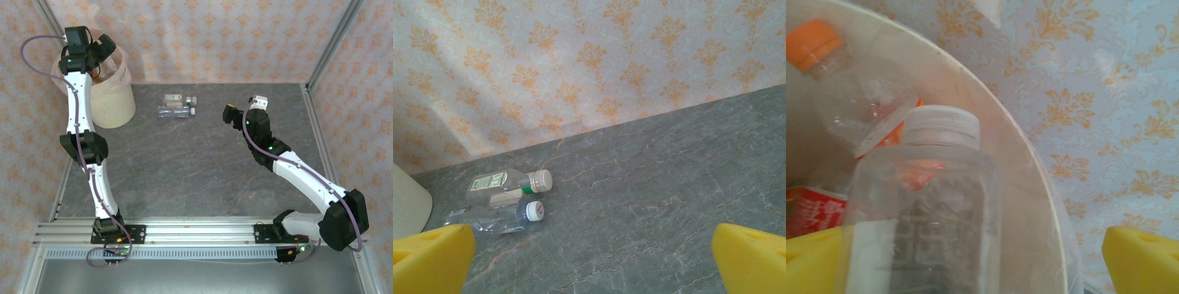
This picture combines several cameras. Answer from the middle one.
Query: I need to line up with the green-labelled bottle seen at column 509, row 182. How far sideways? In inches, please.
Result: Around 6.0 in to the left.
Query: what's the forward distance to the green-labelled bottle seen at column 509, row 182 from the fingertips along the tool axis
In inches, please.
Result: Close to 11.8 in.
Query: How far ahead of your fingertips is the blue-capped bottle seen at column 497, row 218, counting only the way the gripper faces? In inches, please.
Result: Estimated 9.4 in.
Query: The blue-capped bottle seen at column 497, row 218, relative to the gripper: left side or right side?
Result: It's left for the blue-capped bottle seen at column 497, row 218.
